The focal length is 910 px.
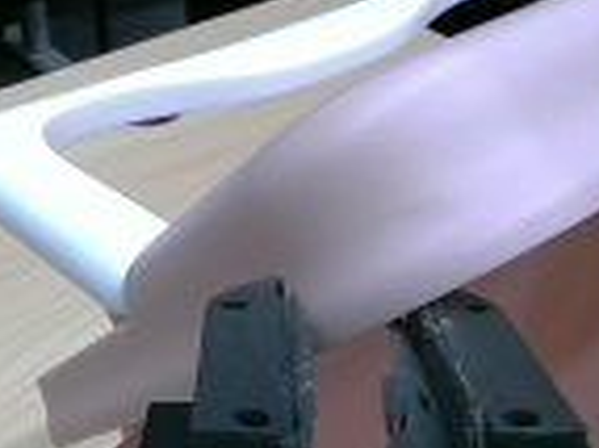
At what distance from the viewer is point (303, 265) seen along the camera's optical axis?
99mm

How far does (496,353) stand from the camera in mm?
82

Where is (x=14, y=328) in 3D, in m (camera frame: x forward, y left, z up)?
(0.440, 0.140, -0.052)

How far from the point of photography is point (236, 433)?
72 mm

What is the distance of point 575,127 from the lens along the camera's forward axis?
98mm

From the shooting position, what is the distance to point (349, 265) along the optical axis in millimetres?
95

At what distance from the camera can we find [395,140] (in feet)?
0.29

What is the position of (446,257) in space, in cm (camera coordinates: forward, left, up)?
(9.0, -1.4, -0.3)

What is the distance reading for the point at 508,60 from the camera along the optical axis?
0.10m

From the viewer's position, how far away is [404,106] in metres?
0.09

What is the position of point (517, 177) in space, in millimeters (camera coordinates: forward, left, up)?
(92, -22, 4)

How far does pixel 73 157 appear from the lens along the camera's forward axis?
56.9cm
